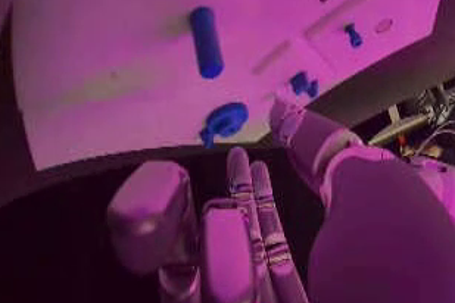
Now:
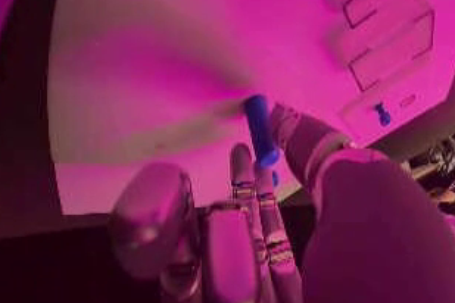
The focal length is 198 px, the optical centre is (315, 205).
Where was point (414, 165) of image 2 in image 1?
[403, 113]
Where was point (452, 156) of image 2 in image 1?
[443, 108]
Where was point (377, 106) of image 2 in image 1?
[347, 27]
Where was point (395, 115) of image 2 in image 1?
[370, 41]
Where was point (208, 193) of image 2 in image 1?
[174, 129]
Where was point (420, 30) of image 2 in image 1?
out of view
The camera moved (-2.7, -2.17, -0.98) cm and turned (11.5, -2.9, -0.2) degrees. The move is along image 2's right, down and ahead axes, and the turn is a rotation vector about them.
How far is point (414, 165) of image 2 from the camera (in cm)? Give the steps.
In image 1: (403, 113)
Lens distortion: too large to triangulate
Estimated depth ≈ 157.9 cm
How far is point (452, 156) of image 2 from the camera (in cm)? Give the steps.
In image 1: (443, 108)
Lens distortion: too large to triangulate
Estimated depth ≈ 120.1 cm
